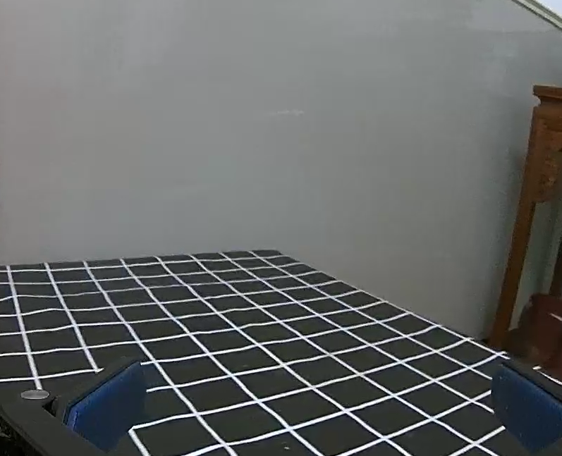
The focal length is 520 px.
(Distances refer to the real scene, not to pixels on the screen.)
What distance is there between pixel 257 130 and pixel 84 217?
0.259 metres

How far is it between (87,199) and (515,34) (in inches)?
36.07

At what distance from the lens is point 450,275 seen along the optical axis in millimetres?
1019

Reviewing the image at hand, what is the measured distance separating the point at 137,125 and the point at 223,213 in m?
0.169

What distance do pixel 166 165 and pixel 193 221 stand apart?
84 mm

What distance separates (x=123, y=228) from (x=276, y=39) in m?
0.327

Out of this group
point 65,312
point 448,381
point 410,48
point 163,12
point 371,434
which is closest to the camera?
point 371,434

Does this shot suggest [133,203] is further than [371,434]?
Yes

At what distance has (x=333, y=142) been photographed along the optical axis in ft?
2.583

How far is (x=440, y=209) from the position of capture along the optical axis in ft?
3.146

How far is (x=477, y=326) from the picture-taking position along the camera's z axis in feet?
3.677

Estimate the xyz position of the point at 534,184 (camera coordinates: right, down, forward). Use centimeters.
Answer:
(47.7, -8.5, 91.5)

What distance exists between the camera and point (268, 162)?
0.729 meters

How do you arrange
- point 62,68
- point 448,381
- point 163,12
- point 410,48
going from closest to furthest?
point 448,381 < point 62,68 < point 163,12 < point 410,48

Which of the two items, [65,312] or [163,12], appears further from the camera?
[163,12]

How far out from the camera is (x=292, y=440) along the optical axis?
0.981ft

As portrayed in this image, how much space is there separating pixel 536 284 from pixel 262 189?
2.536ft

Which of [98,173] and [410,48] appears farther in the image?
[410,48]

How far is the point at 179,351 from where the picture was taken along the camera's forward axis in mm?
405

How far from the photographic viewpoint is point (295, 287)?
1.955ft

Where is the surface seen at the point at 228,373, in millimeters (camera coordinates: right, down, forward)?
(-40, 108, 381)

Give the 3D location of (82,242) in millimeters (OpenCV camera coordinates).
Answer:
(-240, 16, 604)

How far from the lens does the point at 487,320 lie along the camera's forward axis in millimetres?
1142
